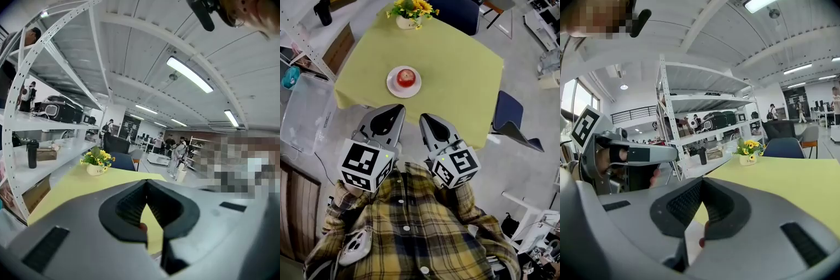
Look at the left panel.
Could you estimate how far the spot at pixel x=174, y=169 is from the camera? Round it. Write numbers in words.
Two hundred eighty-three centimetres
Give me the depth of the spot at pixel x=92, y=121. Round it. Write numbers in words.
Five hundred three centimetres
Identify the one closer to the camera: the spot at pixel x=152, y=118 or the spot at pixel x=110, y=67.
The spot at pixel x=110, y=67
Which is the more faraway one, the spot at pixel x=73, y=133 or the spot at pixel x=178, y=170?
The spot at pixel x=178, y=170
